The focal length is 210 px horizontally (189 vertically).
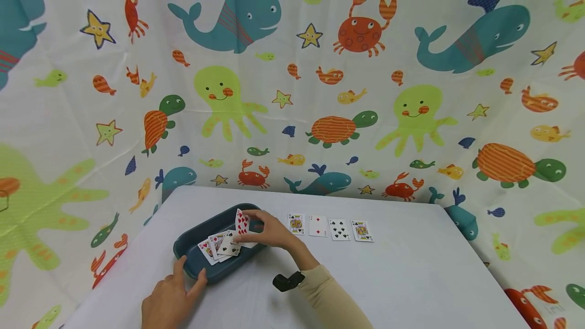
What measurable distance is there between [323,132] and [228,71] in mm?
356

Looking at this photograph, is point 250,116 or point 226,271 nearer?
point 226,271

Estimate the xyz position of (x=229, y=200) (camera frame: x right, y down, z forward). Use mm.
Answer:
(-248, 144, 779)

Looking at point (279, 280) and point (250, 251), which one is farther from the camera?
point (250, 251)

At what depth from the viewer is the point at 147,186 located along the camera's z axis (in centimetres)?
62.5

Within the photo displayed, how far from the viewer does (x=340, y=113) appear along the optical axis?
0.68 m

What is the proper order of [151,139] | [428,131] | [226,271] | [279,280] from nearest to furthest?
[279,280] < [226,271] < [151,139] < [428,131]

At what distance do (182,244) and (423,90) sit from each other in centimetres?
81.8

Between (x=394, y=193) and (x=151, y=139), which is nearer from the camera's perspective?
(x=151, y=139)

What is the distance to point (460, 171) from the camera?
76.1 cm

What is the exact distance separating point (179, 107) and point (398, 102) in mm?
679

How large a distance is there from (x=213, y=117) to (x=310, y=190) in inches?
18.85

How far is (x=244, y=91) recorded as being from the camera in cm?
66.8

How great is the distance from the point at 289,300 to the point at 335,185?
48.8 centimetres

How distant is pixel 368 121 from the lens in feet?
2.27

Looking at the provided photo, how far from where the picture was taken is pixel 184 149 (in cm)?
76.0

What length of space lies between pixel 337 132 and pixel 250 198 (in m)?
0.41

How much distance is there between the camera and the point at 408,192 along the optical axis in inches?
34.30

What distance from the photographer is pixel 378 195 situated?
2.941ft

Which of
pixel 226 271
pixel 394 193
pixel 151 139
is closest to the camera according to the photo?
pixel 226 271

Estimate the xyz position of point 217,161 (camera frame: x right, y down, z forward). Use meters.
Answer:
(-0.309, -0.017, 0.822)

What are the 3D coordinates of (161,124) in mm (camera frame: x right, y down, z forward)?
(-417, -140, 657)

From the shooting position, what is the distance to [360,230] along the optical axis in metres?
0.68
